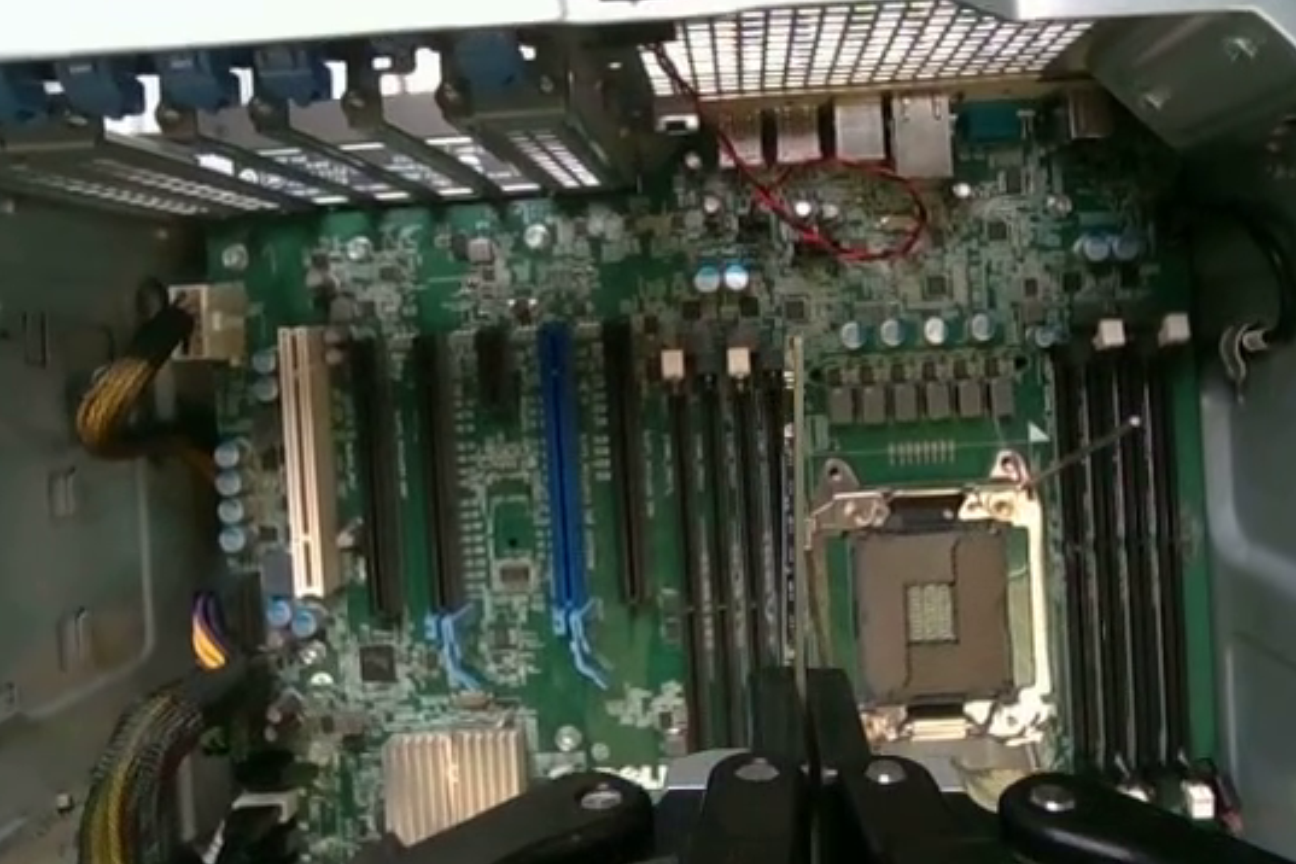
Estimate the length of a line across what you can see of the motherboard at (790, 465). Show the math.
Real span ≈ 31.8 cm
Edge pixels: (221, 534), (1196, 417)
Span in pixels = √((1196 - 221)² + (534 - 417)²) = 982 px
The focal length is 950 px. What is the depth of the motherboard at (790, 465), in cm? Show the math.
Distance from the camera = focal length · real span / span in pixels = 950 · 31.8 / 982 = 30.8 cm
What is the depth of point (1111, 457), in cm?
30.6
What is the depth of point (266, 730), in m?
0.302
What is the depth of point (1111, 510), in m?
0.306
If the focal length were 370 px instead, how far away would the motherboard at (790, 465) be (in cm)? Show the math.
Distance from the camera = focal length · real span / span in pixels = 370 · 31.8 / 982 = 12.0 cm
